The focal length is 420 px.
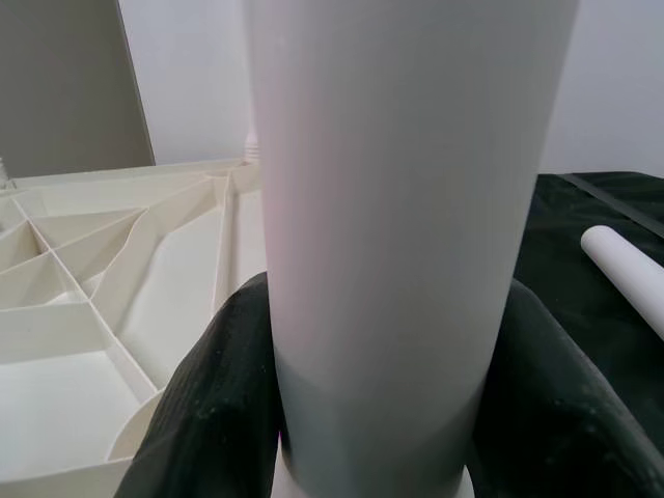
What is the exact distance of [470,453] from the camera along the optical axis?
0.07 m

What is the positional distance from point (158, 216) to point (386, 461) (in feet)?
1.09

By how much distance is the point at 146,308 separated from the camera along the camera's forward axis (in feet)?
0.80

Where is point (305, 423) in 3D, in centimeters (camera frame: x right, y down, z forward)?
(-0.4, 2.7, 6.3)

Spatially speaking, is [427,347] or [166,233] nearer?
[427,347]

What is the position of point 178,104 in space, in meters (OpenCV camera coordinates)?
(-0.177, -0.162, 0.493)

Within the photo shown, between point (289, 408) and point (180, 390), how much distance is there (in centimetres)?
1.7

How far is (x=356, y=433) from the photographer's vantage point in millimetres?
59

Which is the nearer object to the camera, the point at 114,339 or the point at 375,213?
the point at 375,213

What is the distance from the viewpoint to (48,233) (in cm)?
33.4

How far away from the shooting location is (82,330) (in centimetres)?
21.8

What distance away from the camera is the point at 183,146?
51.3 cm

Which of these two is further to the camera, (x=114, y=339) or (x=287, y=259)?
(x=114, y=339)

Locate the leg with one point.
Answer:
(405, 206)

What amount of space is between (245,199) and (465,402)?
361 millimetres

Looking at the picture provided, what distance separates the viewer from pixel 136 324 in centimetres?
22.7

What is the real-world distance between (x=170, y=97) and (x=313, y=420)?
505mm

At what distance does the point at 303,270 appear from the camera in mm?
55
